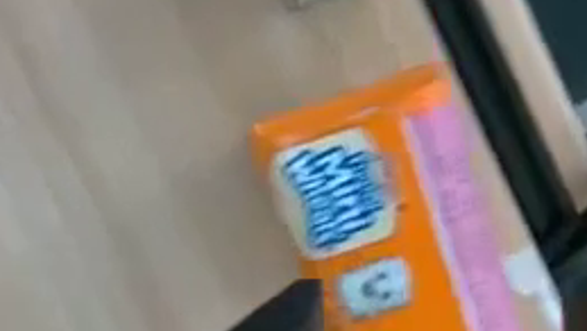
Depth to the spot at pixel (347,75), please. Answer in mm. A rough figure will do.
268mm.

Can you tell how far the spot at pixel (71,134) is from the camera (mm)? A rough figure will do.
264mm.

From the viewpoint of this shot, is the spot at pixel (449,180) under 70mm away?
Nope.

